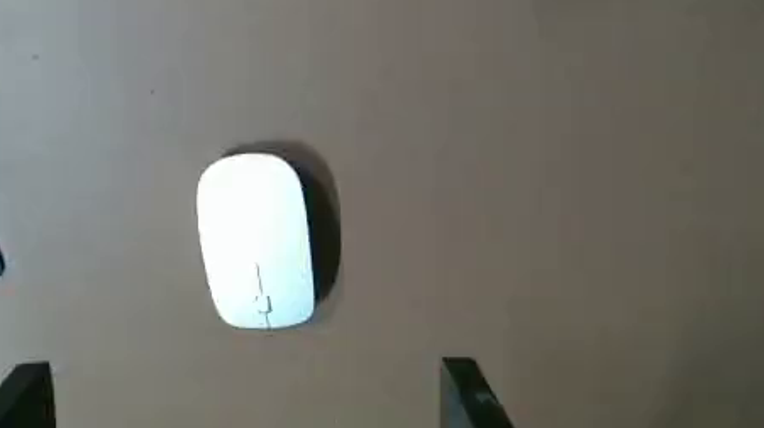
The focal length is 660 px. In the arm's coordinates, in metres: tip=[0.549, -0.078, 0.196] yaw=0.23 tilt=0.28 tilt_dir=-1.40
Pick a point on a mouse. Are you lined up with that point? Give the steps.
Mouse: at (249, 197)
Where the gripper would land: (278, 96)
Gap right in the picture ≈ -0.015 m
Gap up in the picture ≈ -0.051 m
Picture right, in the arm's axes = (cos(yaw), sin(yaw)) = (cos(0.23), sin(0.23)) = (0.974, 0.228)
Picture up, in the arm's axes = (-sin(yaw), cos(yaw)) = (-0.228, 0.974)
Move = gap right × picture right + gap up × picture up = -0.015 × (0.974, 0.228) + (-0.051) × (-0.228, 0.974) = (-0.003, -0.053) m
Target = tip + move = (0.549, -0.078) + (-0.003, -0.053) = (0.546, -0.131) m
Distance to move = √((-0.003)² + (-0.053)²) = 0.053 m
Lined up (within 0.02 m)? 0.053 ≥ 0.02, so no
